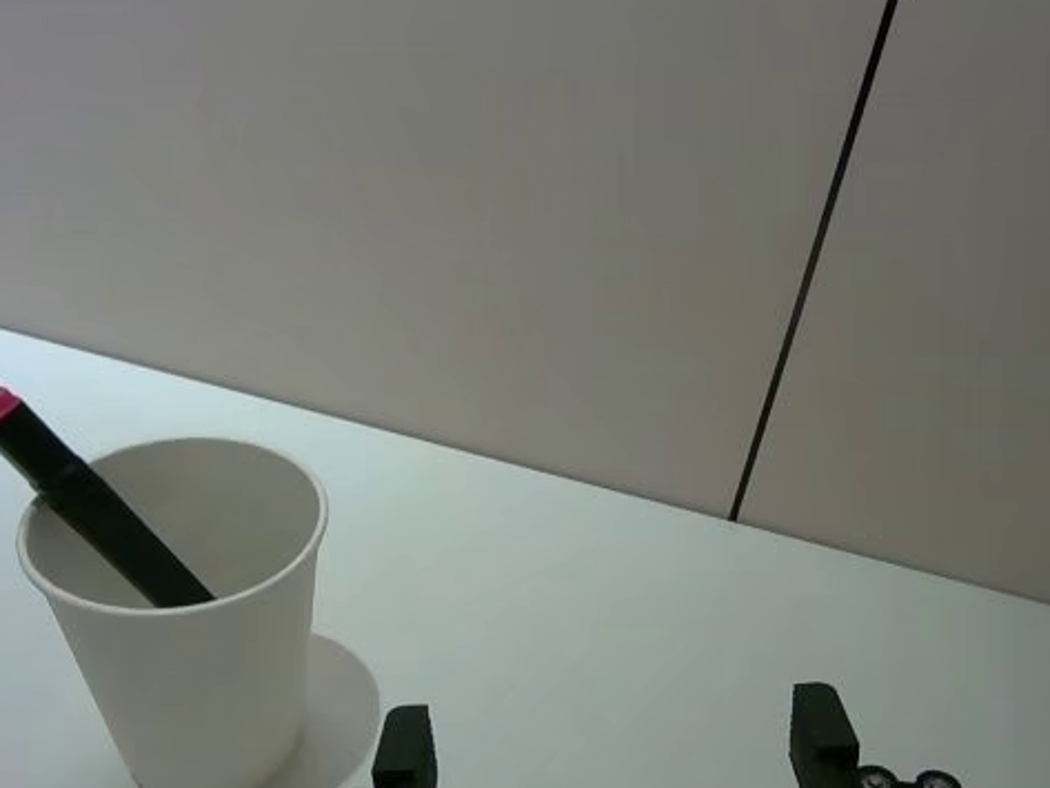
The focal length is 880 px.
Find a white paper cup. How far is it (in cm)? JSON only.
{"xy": [200, 687], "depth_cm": 26.8}
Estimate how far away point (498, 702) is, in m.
0.380
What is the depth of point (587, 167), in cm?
41.3
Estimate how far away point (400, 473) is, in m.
0.499
